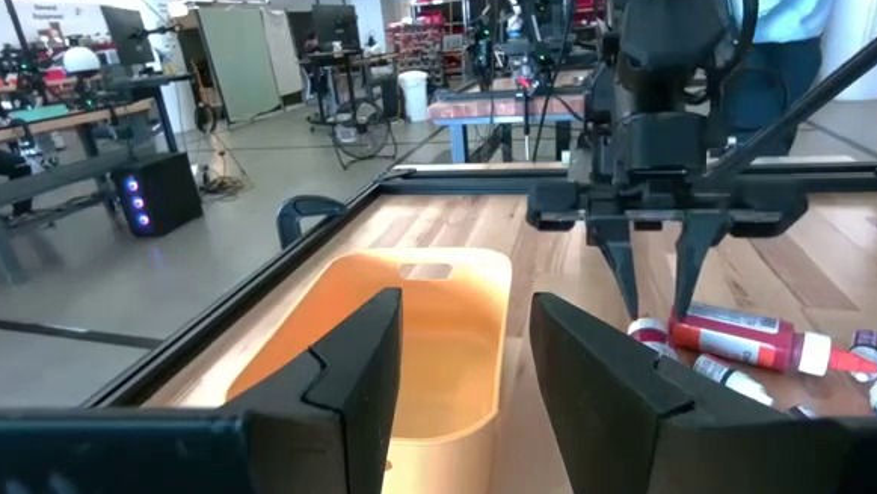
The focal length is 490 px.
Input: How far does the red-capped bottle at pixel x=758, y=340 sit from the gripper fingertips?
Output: About 0.318 metres.
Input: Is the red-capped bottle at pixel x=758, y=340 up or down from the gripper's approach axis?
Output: Down.
